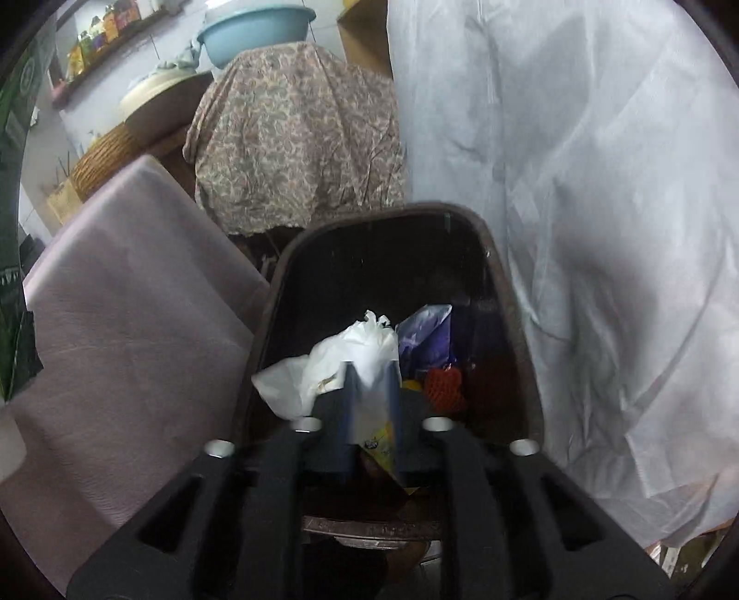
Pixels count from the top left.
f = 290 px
<question>For this image, determine the depth of the point at x=284, y=241.</question>
<answer>0.891m.</answer>
<question>For this image, determine the depth of the crumpled white tissue at x=351, y=351.</question>
<answer>0.125m.</answer>
<question>For this image, determine the depth of the point at x=372, y=267.</question>
<answer>0.350m.</answer>
<question>For this image, determine the depth of the point at x=323, y=189.</question>
<answer>0.706m.</answer>
